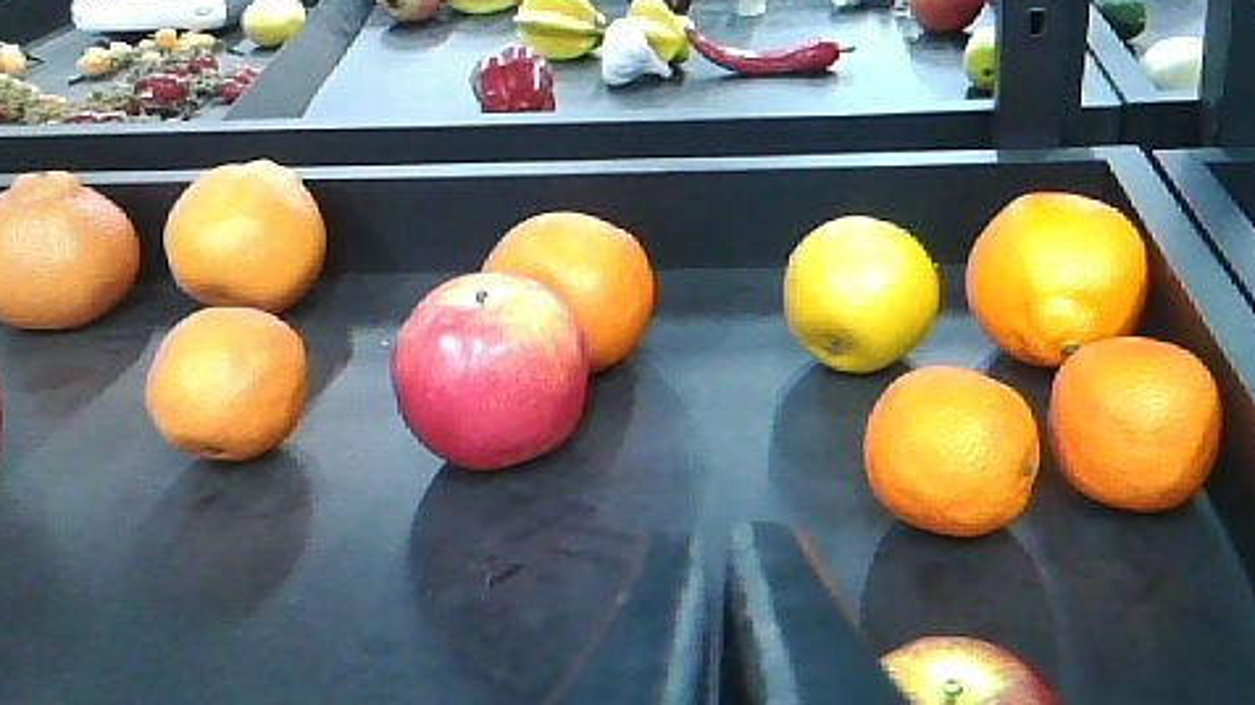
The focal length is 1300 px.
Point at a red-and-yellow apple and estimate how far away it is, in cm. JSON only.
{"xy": [985, 701], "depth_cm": 37.4}
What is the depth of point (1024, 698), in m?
0.376
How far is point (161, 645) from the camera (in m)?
0.538
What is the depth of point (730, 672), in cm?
11.6
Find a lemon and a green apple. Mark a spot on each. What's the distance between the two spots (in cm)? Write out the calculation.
Lemon: pixel (861, 282), depth ≈ 67.9 cm
Green apple: pixel (972, 59), depth ≈ 118.8 cm
Difference across the image ≈ 26.3 cm
Depth difference = 118.8 − 67.9 = 50.9 cm
Straight-line distance = √(difference across the image² + depth difference²) = √(26.3² + 50.9²) = 57.3 cm
